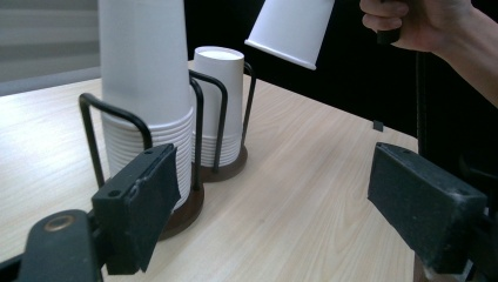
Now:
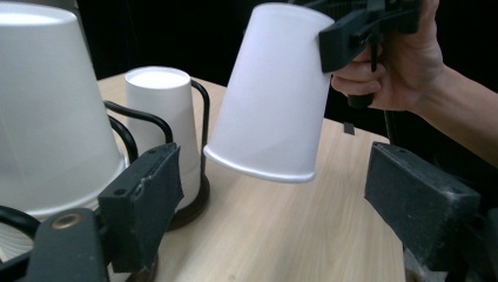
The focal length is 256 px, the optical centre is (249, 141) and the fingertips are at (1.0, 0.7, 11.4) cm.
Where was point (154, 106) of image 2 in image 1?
[215, 73]
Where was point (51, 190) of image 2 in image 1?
[152, 112]
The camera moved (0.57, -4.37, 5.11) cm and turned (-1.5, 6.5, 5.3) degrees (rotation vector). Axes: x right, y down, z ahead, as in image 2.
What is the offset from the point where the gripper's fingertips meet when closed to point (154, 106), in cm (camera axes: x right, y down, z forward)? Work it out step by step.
Same point in image 1: (215, 73)
Lens distortion: small
Without the rotation = (215, 73) rotated by (1.5, -6.5, -5.3) degrees = (178, 69)
Shift in y = 69 - 106 = -37 px
Pixels from centre = 69 - 141 = -72 px
Depth = (focal length * move down - pixels from centre * move ahead) / shift = (256 * (-4.37) - (-72) * 5.11) / (-37) = (-1118.72 - (-367.92)) / (-37) = -750.8 / (-37) = 20.3 cm
Right of the camera = (x - centre x) * depth / focal length = (154 - 249) * 20.3 / 256 = -7.5 cm
Down from the camera = (y - centre y) * depth / focal length = (106 - 141) * 20.3 / 256 = -2.8 cm
Offset = (right, down, depth) - fingertips = (-7.5, -2.8, 20.3) - (1.0, 0.7, 11.4) = (-8.5, -3.5, 8.9) cm
Would closing now pinch that exact spot? no
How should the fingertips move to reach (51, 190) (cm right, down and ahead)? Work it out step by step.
Same point in image 1: (152, 112)
Lens distortion: small
Without the rotation = (152, 112) rotated by (1.5, -6.5, -5.3) degrees = (114, 114)
Shift in y = 114 - 190 = -76 px
Pixels from centre = 114 - 141 = -27 px
Depth = (focal length * move down - pixels from centre * move ahead) / shift = (256 * (-4.37) - (-27) * 5.11) / (-76) = (-1118.72 - (-137.97)) / (-76) = -980.75 / (-76) = 12.9 cm
Right of the camera = (x - centre x) * depth / focal length = (51 - 249) * 12.9 / 256 = -10.0 cm
Down from the camera = (y - centre y) * depth / focal length = (190 - 141) * 12.9 / 256 = 2.5 cm
Offset = (right, down, depth) - fingertips = (-10.0, 2.5, 12.9) - (1.0, 0.7, 11.4) = (-11.0, 1.8, 1.5) cm
Would closing now pinch that exact spot? no
